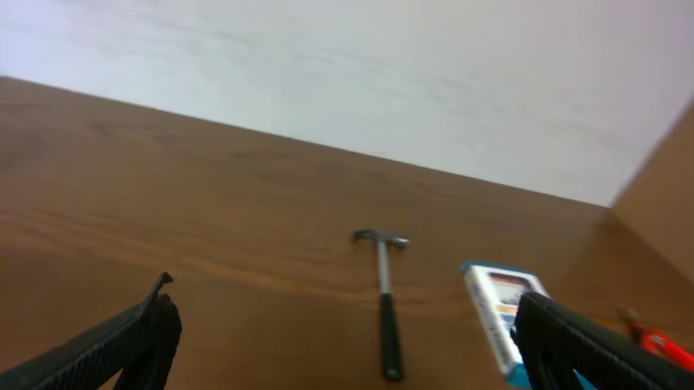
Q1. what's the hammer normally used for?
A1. driving in nails

Q2. Could you check which is nearer to the camera, pixel (177, 144) or the hammer at pixel (385, 298)?
A2. the hammer at pixel (385, 298)

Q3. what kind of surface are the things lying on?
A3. they're on a brown wooden surface.

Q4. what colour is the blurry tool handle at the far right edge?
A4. it's red.

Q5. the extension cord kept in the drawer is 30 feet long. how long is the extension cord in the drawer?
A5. it's 30 feet long.

Q6. does the box at pixel (501, 309) sit closer to the lens than pixel (200, 61) does
(Y/N)
A6. Y

